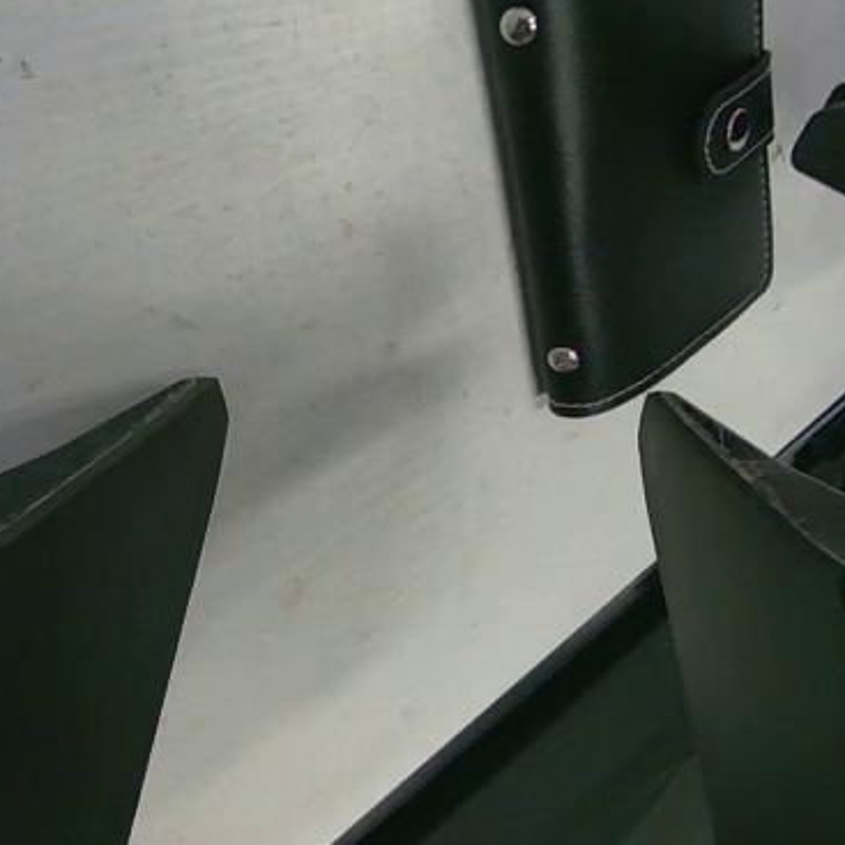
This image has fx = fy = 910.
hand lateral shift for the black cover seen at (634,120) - right 4.1 cm
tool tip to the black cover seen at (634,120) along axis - 6.8 cm
